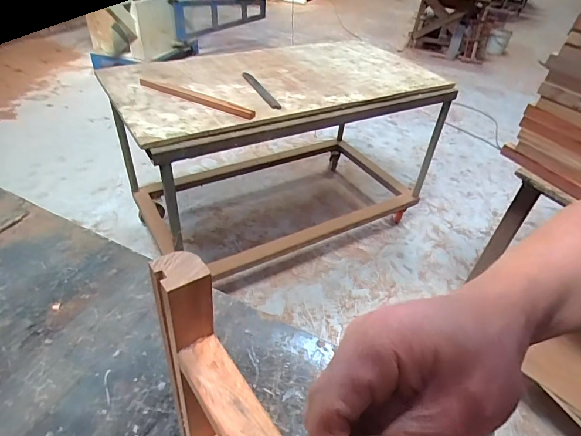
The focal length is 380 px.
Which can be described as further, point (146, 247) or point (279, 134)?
point (146, 247)

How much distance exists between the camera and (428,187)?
78.94 inches

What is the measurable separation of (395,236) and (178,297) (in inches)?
64.28

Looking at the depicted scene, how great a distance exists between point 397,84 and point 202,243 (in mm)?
1043

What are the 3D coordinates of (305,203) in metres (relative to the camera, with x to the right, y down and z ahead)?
(0.077, -0.075, 1.908)

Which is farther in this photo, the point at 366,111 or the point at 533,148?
the point at 366,111

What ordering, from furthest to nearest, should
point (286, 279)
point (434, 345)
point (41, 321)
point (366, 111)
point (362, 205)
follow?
point (362, 205)
point (286, 279)
point (366, 111)
point (41, 321)
point (434, 345)

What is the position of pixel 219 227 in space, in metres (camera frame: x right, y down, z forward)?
(-0.328, 0.043, 1.741)

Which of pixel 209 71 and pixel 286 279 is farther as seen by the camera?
pixel 286 279

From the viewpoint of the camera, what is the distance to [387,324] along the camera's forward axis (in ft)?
0.575

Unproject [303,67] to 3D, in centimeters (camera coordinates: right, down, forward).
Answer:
(5.1, -56.3, 140.9)

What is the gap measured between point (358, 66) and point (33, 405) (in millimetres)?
1404

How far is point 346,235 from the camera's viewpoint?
1740 mm

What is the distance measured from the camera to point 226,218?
1813mm

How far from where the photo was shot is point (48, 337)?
0.545m

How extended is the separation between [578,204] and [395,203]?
54.64 inches

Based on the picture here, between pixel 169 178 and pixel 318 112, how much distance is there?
1.573 ft

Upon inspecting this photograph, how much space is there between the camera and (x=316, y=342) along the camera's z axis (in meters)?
0.578

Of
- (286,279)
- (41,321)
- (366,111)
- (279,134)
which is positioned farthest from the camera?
(286,279)

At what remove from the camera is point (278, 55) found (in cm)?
147.1

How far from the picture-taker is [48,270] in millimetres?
636

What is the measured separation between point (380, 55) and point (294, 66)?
408 mm

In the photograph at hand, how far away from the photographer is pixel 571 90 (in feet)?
2.693
